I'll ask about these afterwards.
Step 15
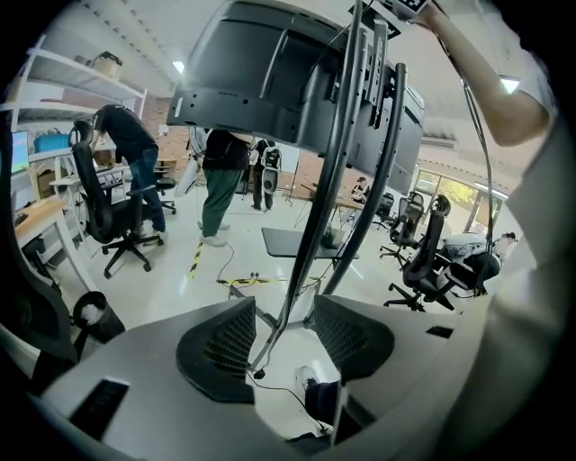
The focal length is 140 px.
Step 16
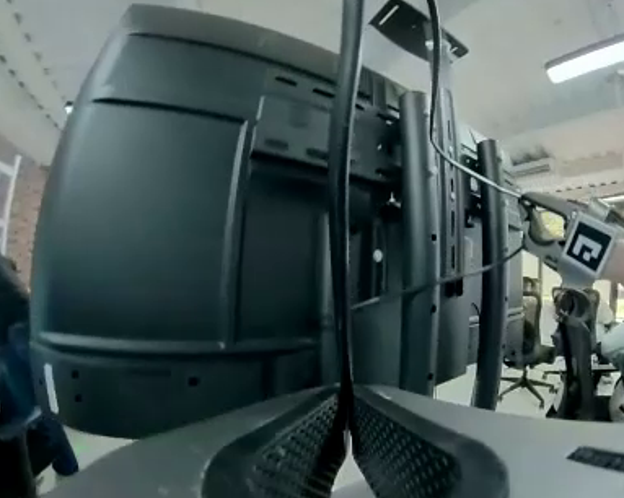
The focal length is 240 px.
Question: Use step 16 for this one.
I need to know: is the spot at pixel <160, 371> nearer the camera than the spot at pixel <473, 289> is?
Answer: Yes

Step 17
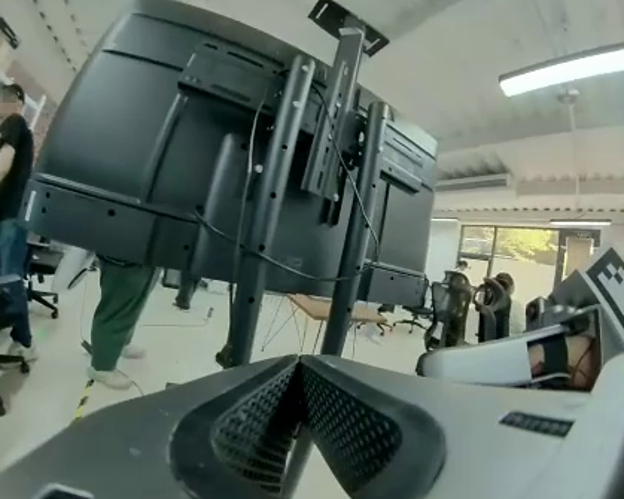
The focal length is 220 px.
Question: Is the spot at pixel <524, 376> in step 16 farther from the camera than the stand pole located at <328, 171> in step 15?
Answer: Yes

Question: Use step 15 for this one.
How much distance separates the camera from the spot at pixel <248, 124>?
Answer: About 32.1 centimetres

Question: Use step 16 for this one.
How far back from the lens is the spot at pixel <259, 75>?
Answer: About 37.3 centimetres

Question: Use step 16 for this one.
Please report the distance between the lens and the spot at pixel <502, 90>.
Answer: About 185.8 centimetres

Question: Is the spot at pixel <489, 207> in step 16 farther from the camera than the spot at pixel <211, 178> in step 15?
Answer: No

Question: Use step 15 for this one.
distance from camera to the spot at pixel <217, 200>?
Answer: About 117.9 centimetres

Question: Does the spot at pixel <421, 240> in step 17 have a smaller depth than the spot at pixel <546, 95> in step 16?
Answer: Yes

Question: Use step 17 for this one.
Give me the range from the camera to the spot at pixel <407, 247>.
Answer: About 74.6 centimetres

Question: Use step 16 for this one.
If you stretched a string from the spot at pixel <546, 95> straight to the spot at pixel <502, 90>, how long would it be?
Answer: About 54.8 centimetres

